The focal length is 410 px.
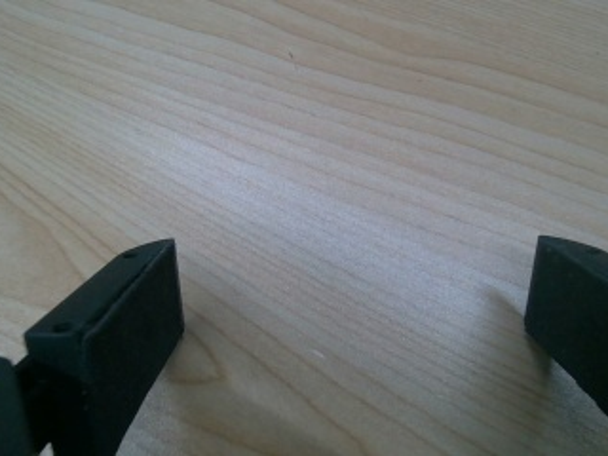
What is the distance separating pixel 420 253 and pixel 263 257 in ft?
0.137

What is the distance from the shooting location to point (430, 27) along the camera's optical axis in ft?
0.501

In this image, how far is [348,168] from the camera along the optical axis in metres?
0.123

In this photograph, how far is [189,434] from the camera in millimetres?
91

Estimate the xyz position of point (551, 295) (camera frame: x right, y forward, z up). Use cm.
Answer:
(4.8, 7.8, -1.3)

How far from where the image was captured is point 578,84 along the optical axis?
0.448 ft

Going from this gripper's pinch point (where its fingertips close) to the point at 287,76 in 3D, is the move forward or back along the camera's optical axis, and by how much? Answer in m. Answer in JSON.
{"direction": "forward", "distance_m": 0.030}

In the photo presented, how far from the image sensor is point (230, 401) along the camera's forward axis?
3.69 inches

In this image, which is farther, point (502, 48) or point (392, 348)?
point (502, 48)

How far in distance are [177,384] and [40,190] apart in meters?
0.072

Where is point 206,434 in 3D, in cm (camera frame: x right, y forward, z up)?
(-2.1, 9.1, -4.5)

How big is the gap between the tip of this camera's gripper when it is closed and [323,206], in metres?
0.015

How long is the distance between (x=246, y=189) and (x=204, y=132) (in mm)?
26

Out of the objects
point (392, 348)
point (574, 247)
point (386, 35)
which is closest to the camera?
point (574, 247)

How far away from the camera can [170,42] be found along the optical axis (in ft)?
0.498

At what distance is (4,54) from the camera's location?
0.496 ft

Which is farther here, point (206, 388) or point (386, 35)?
point (386, 35)

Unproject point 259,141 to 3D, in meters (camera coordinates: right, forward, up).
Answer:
(-0.014, 0.128, 0.027)

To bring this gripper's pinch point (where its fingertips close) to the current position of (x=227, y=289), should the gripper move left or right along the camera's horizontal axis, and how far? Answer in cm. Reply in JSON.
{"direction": "left", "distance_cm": 3.1}

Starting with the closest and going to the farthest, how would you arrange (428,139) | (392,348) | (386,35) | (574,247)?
(574,247) → (392,348) → (428,139) → (386,35)

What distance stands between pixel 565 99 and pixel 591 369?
10.1 cm

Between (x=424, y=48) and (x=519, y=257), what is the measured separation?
84 millimetres

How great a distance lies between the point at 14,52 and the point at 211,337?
133mm

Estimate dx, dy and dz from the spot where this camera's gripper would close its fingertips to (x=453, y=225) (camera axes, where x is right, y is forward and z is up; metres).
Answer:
(0.029, 0.001, 0.007)

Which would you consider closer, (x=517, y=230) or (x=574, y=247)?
(x=574, y=247)

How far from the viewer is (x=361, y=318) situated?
0.333ft

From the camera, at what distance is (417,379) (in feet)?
0.310
